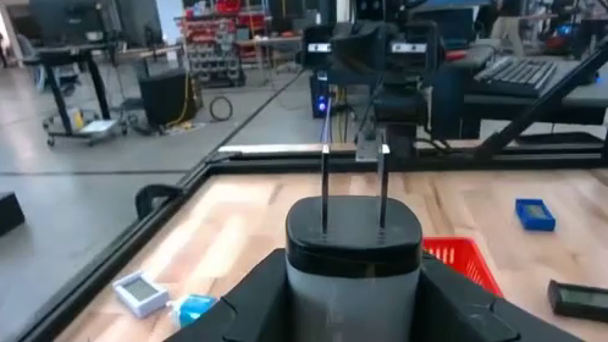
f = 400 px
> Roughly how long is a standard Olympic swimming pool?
50 metres
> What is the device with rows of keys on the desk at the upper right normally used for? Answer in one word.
Typing
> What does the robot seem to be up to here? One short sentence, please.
It seems to be handling small items on a wooden work surface.
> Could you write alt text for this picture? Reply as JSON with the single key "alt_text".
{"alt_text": "Wrist-camera view of a robot gripper above a wooden tabletop with small gadgets on it, in a busy workshop"}
> Answer this for the image: point (123, 114) closer to the camera than the spot at (353, 277)?
No
